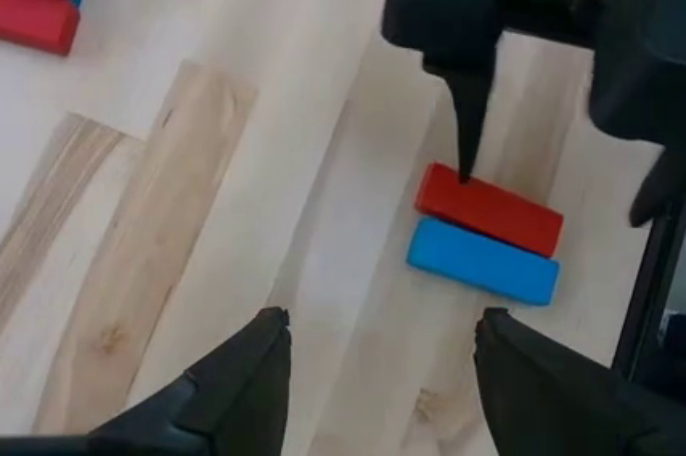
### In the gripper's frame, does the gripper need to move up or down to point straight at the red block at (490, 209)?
down

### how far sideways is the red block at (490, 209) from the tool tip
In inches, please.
right by 2.7 inches

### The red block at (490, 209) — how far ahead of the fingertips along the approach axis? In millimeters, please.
163 millimeters

